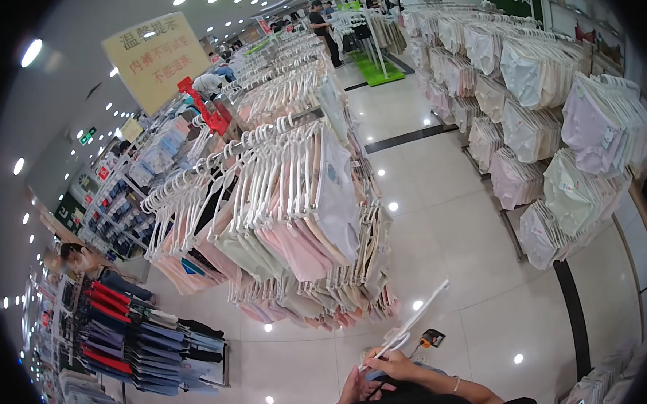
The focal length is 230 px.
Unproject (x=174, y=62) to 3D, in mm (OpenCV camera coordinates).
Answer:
(-343, -325, 353)

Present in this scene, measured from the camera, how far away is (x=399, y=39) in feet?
7.316

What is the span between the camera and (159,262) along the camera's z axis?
441mm

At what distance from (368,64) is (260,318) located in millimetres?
3788

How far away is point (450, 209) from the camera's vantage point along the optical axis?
1452 mm

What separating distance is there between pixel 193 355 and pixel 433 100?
260.4cm

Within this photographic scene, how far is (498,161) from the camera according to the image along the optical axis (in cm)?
100.2

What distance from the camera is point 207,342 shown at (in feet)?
3.471

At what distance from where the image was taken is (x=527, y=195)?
2.789 ft

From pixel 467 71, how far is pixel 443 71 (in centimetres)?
30.1

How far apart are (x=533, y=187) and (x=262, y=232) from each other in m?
1.313

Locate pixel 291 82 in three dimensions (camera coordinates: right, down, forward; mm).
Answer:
(-105, -383, 640)

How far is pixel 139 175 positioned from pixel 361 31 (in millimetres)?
2971

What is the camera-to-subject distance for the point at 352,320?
2.949 ft

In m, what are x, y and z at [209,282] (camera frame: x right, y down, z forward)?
(-0.292, 0.201, 0.492)

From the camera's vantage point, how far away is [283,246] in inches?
13.60

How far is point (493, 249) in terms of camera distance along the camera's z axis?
43.89 inches

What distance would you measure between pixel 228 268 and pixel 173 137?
1.746 metres
